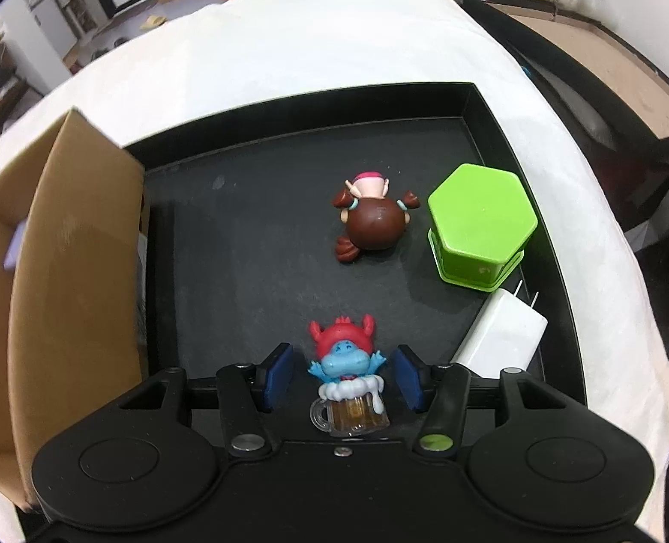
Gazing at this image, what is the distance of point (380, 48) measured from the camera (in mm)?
256

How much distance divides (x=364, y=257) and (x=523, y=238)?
0.286 ft

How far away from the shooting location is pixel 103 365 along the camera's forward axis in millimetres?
111

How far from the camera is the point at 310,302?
6.83 inches

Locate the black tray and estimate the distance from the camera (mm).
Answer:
(256, 256), 186 mm

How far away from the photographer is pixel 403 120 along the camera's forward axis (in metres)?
0.211

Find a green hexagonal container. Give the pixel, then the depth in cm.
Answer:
(482, 223), 12.7 cm

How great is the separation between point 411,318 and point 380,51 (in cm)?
25.2

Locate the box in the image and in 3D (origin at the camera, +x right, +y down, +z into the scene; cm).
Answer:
[72,265], at (-11.4, -0.3, 10.5)

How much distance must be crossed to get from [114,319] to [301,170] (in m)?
0.144

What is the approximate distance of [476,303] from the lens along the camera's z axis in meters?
0.165

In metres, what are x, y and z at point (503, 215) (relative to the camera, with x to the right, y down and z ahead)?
(0.073, -0.025, 0.125)

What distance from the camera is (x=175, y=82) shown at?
0.925 ft

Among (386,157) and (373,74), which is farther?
(373,74)

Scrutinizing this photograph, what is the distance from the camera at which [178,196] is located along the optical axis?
208mm

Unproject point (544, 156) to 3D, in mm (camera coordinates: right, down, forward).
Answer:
(154, -86, 189)

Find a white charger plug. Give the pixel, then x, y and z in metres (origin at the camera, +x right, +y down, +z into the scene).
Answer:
[501, 329], at (0.082, 0.028, 0.142)

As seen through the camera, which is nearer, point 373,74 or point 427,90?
point 427,90

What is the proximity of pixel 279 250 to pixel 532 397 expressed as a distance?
151mm

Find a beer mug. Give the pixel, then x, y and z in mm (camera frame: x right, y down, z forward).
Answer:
(346, 376), at (5, 42, 124)

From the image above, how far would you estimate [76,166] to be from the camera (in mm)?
112

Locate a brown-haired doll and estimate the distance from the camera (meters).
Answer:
[372, 223], 0.159 meters

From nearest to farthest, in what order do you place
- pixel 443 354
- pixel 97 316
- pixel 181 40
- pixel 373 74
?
1. pixel 97 316
2. pixel 443 354
3. pixel 373 74
4. pixel 181 40
